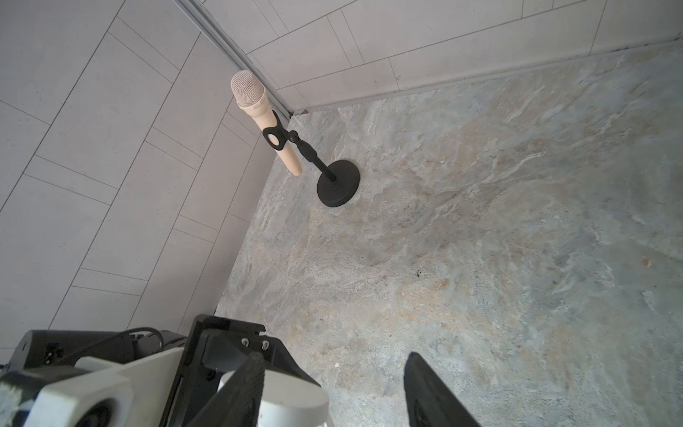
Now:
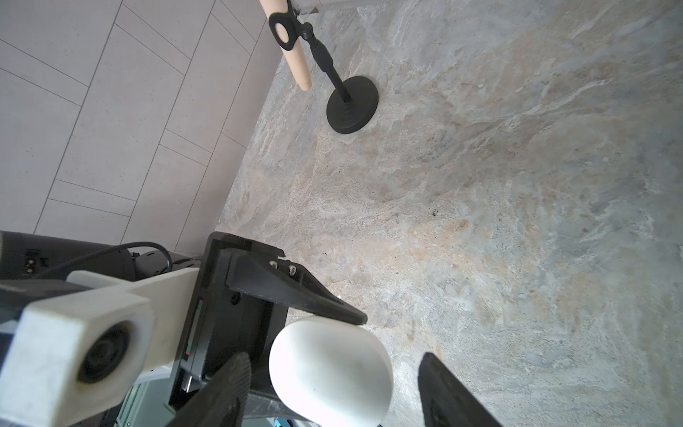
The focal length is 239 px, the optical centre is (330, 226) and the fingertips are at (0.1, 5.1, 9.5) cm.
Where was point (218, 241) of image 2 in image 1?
[200, 323]
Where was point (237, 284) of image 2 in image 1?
[210, 362]
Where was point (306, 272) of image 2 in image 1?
[280, 345]
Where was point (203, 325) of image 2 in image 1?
[181, 401]
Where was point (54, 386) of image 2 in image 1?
out of view
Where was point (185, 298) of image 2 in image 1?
[169, 375]
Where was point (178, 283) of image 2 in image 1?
[163, 362]
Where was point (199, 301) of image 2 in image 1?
[180, 379]
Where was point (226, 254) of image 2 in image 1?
[205, 335]
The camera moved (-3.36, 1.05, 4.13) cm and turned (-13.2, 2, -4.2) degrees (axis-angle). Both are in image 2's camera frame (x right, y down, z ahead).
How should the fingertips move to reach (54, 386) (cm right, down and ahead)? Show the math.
Same point in image 1: out of view, so can't triangulate
Depth by eye ≈ 7.5 cm
Right of the camera ≈ -8.7 cm
Down from the camera ≈ 4.7 cm
From the fingertips = (right, down, depth) - fingertips = (-8.7, 4.7, 7.5) - (0.1, 5.1, 9.5) = (-8.8, -0.4, -2.0) cm
If I closed now, would that point be between the fingertips? no
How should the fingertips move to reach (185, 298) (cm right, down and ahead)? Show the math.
Same point in image 1: (169, 375)
Lens distortion: small, but non-square pixels can throw off triangulation
Depth by eye ≈ 14.3 cm
Right of the camera ≈ -8.6 cm
Down from the camera ≈ 4.0 cm
From the fingertips = (right, down, depth) - fingertips = (-8.6, 4.0, 14.3) - (0.1, 5.1, 9.5) = (-8.7, -1.1, 4.8) cm
If I closed now, would that point be between the fingertips? no
